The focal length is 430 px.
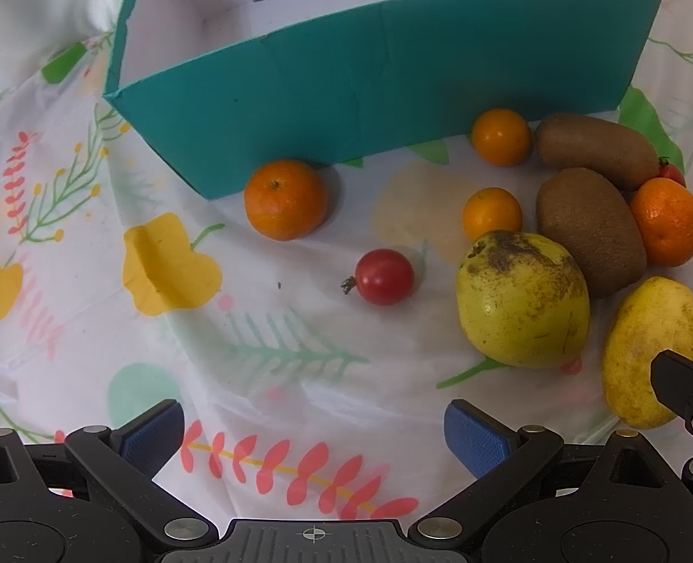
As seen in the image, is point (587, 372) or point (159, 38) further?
point (159, 38)

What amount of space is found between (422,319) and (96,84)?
0.362 m

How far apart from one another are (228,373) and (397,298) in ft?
0.322

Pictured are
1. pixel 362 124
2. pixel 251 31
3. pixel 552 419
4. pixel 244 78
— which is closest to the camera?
pixel 244 78

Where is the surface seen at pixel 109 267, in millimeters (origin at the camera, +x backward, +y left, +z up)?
(-261, 160, 11)

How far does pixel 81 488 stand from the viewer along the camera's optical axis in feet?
0.246

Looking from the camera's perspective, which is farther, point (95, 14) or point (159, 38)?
point (95, 14)

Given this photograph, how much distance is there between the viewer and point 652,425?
148mm

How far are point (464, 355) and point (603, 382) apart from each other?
2.83 inches

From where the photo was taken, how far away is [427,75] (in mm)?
186

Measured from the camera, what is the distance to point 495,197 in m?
0.200

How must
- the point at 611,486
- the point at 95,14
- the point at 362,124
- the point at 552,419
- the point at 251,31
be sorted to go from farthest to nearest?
the point at 95,14 → the point at 251,31 → the point at 362,124 → the point at 552,419 → the point at 611,486

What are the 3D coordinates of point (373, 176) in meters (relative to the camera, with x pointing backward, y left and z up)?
(-0.244, -0.016, 0.061)

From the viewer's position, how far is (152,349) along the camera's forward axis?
236 millimetres

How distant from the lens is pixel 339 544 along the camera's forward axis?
5.6 cm

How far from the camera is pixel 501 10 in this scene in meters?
0.149

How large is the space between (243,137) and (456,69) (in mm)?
111

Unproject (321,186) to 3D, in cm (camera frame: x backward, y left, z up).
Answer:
(-22.5, 1.3, 5.1)

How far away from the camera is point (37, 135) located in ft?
1.064

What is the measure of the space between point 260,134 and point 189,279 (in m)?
0.098

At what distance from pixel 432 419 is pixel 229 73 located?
0.604ft

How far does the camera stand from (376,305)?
21.1 centimetres

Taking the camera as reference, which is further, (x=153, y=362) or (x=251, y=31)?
(x=251, y=31)
